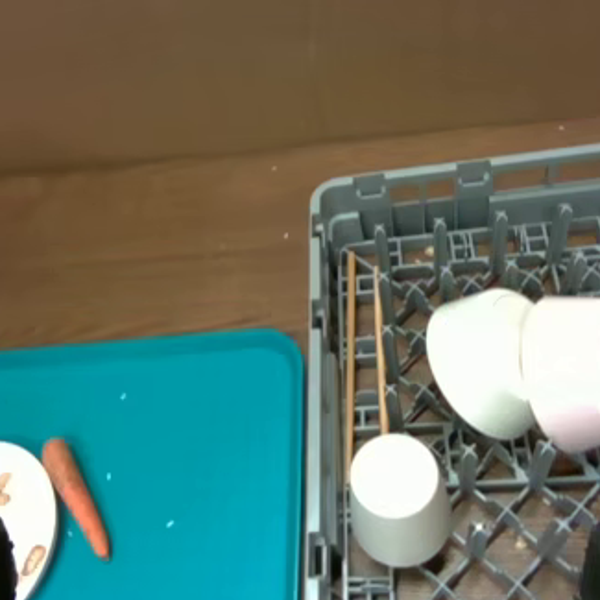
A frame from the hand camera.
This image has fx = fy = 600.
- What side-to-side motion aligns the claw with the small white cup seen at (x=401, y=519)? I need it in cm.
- 6.4 cm right
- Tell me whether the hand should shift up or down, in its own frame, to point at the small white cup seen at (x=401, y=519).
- down
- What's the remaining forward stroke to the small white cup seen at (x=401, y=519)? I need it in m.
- 0.218 m
